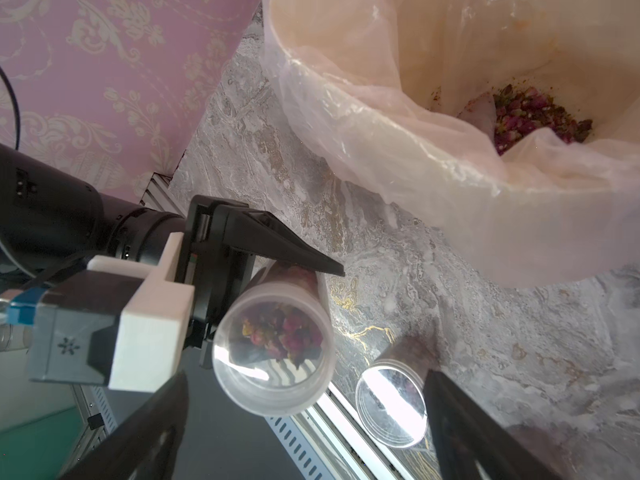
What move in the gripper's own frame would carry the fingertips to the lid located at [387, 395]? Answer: 0.074 meters right, then 0.141 meters down, then 0.095 meters forward.
